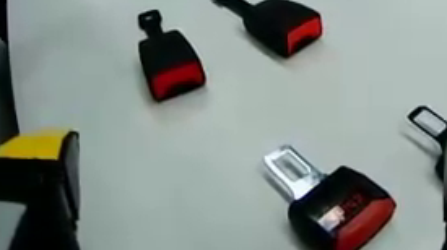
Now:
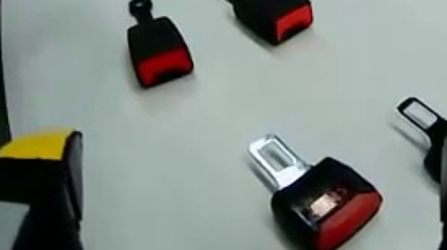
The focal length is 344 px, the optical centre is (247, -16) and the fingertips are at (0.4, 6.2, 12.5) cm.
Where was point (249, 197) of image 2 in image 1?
[265, 206]
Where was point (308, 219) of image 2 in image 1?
[326, 226]
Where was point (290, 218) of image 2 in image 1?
[307, 226]
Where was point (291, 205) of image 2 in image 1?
[308, 213]
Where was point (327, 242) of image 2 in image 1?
[344, 248]
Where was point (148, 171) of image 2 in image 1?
[162, 182]
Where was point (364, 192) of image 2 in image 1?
[379, 198]
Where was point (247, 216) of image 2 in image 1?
[263, 225]
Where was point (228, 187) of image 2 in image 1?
[242, 197]
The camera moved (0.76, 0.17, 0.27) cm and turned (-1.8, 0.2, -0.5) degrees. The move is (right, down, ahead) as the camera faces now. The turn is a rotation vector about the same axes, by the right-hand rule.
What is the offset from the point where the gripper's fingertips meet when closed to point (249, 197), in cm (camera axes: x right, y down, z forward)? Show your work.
Match in image 1: (265, 206)
Lens distortion: too large to triangulate
Depth by eye ~ 18.4 cm
Right of the camera ~ 0.1 cm
Down from the camera ~ 13.2 cm
Offset = (right, down, depth) - fingertips = (0.1, 13.2, 18.4) - (0.4, 6.2, 12.5) = (-0.3, 7.0, 5.9) cm
Between the fingers? no
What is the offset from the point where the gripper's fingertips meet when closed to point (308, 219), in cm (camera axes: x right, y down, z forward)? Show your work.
Match in image 1: (326, 226)
Lens distortion: too large to triangulate
Depth by eye ~ 14.3 cm
Right of the camera ~ 3.1 cm
Down from the camera ~ 11.9 cm
Offset = (right, down, depth) - fingertips = (3.1, 11.9, 14.3) - (0.4, 6.2, 12.5) = (2.7, 5.7, 1.8) cm
Between the fingers? no
